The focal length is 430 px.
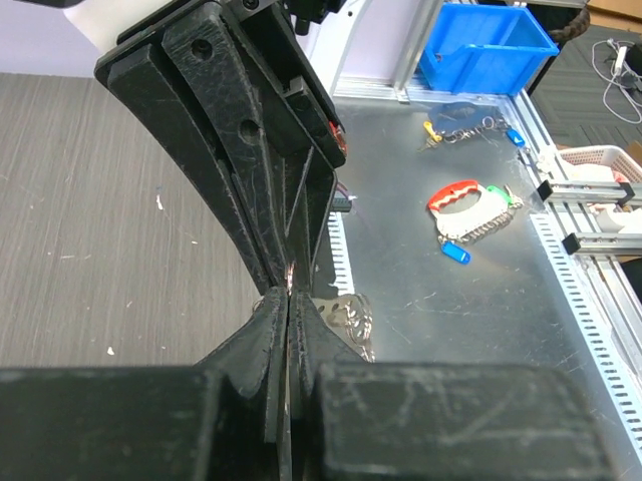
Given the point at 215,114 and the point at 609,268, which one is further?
the point at 609,268

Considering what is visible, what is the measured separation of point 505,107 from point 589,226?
0.309m

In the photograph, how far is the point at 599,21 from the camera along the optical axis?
11.369ft

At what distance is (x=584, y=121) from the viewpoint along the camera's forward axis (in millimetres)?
2513

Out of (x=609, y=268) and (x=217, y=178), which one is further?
(x=609, y=268)

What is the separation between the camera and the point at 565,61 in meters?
2.860

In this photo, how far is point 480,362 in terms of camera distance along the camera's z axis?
1.968 ft

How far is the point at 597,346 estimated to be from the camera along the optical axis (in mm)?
651

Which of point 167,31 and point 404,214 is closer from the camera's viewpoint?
point 167,31

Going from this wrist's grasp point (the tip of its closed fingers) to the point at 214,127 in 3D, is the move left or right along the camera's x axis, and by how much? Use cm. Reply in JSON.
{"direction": "left", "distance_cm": 2.9}

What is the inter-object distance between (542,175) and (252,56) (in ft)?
2.623

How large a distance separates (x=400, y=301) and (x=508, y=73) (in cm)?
58.0

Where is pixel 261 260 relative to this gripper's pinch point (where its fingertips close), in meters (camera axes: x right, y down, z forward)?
(-0.012, -0.011, 0.025)

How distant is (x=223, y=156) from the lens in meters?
0.170

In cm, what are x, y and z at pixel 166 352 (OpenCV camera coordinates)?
(-19.3, 13.9, 52.5)

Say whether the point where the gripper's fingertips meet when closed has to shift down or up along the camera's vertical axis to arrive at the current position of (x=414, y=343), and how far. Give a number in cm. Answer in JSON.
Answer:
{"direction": "down", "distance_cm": 12.1}

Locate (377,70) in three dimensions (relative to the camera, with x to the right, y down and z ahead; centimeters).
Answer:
(11.2, -34.2, 88.1)

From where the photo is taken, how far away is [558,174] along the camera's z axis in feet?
2.746

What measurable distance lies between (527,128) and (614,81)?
250.7 cm

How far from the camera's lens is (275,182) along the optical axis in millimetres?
178

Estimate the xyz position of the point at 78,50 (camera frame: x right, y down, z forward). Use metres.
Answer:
(-0.434, -0.341, 0.744)

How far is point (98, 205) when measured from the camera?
24.45 inches

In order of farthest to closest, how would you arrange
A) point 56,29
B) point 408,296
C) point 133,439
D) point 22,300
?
point 56,29 → point 408,296 → point 22,300 → point 133,439

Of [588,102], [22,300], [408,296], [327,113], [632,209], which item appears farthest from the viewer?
[588,102]

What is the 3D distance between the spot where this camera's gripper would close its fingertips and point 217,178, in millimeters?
56

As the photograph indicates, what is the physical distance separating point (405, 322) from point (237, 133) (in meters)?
0.498

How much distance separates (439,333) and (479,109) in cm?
52.6
